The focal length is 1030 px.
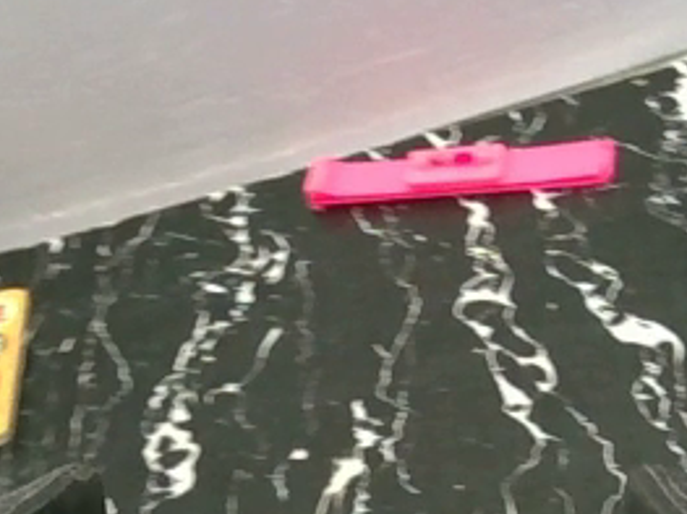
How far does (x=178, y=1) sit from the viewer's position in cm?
54.8

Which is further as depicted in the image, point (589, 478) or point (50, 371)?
point (50, 371)

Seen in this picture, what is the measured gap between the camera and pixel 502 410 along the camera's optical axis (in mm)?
430

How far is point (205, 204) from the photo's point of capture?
1.941 feet

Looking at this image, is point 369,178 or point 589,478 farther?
point 369,178

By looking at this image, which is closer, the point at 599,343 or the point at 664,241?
the point at 599,343

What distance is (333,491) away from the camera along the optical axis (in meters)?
0.428

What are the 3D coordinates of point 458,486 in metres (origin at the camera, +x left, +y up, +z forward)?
(-0.047, -0.094, 0.410)

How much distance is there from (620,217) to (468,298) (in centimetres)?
8.3

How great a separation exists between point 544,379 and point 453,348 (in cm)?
4.8

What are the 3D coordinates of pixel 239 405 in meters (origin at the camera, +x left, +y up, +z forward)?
(0.048, -0.070, 0.478)

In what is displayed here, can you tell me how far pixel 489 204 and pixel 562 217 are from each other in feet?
0.132

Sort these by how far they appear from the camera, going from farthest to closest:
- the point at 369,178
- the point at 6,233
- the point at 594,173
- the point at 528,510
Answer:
the point at 6,233 > the point at 369,178 > the point at 594,173 > the point at 528,510

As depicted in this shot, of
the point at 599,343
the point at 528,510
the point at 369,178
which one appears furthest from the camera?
the point at 369,178

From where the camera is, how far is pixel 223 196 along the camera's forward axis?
0.592 m

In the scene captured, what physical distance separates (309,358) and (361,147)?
0.504 ft

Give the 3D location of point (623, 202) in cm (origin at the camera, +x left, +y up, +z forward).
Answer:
(-13.5, 2.6, 49.2)

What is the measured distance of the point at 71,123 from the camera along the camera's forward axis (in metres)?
0.592

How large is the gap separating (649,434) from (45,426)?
0.950ft

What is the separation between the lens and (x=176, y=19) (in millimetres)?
554

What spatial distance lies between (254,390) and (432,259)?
10.7 centimetres

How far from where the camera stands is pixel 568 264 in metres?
0.476

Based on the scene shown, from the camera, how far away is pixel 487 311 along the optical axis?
0.471 m
